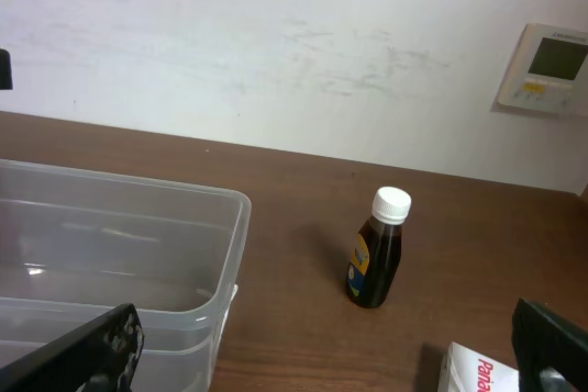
What advance is still needed to bring the fingertips level with the dark bottle at column 374, row 265 in millimeters?
Roughly 187 mm.
Does aligning the hand with the dark bottle at column 374, row 265 involve moving right? Answer yes or no.
Yes.
Give the straight-line distance between the white cap at column 394, row 200 and the tool tip. Measure in millimeters.
Roughly 212 mm.
In this wrist-cam shot, is the container at column 88, row 242 right of the fingers? Answer yes or no.
No.
